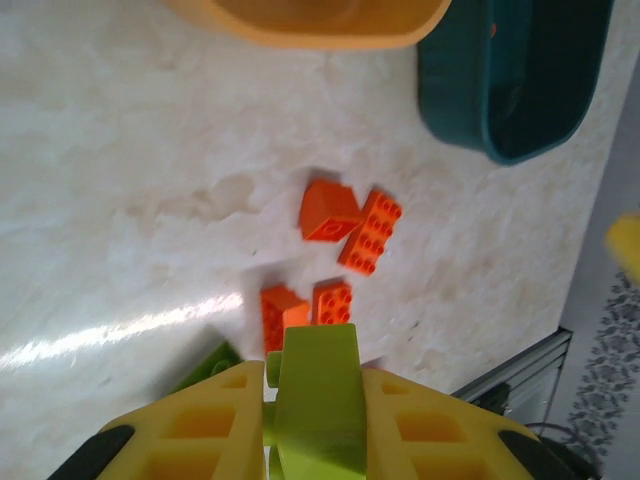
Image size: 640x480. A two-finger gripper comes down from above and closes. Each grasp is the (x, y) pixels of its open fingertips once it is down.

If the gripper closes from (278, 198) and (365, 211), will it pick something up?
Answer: Yes

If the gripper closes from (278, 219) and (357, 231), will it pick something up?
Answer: Yes

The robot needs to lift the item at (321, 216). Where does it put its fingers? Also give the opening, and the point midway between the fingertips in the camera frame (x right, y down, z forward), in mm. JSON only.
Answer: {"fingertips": [[315, 258], [333, 160]], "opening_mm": 70, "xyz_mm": [8, -22, 274]}

